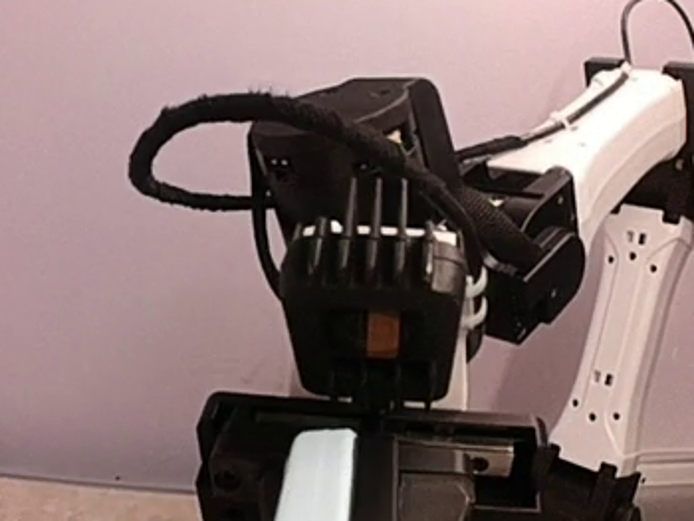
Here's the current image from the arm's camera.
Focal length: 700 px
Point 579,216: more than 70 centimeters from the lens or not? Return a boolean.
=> false
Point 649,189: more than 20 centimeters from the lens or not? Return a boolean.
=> true
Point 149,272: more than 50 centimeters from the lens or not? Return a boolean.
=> true
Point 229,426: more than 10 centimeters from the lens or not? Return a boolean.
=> true
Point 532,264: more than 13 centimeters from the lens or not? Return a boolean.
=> true
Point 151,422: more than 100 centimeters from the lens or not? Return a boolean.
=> false
